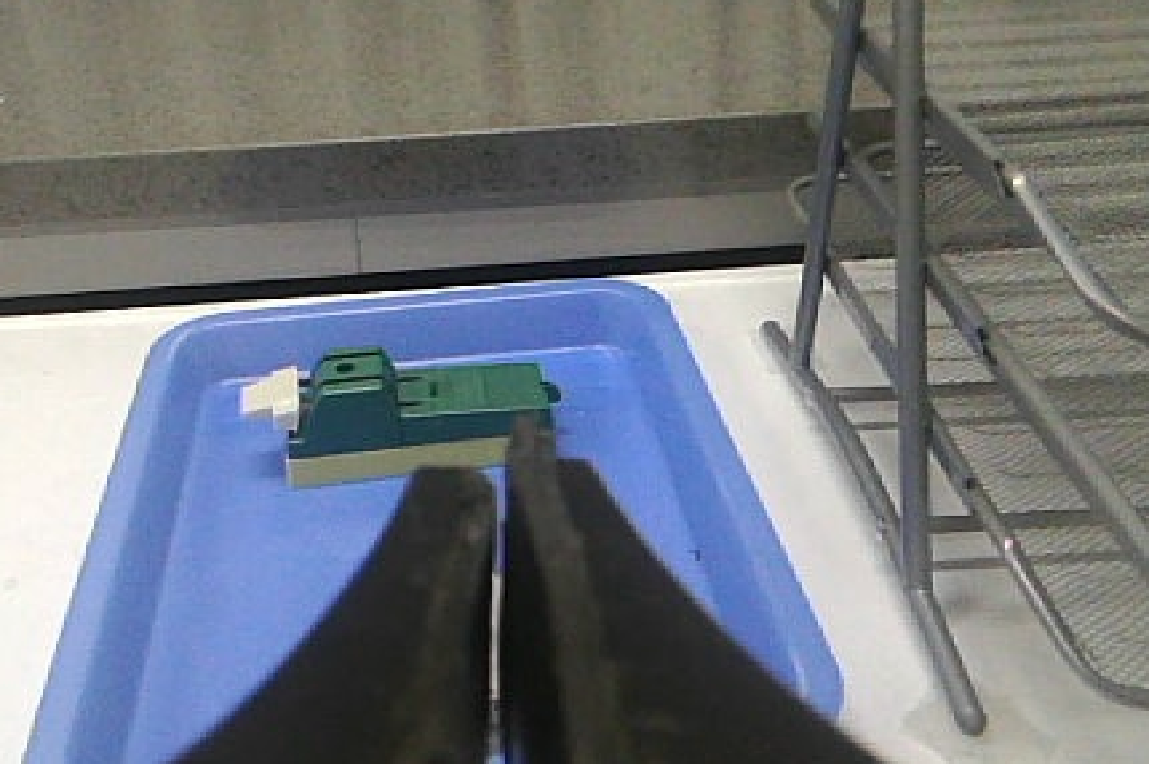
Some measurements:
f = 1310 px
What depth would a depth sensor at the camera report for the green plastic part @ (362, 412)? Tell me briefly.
Looking through the camera, the green plastic part @ (362, 412) is about 56.9 cm away.
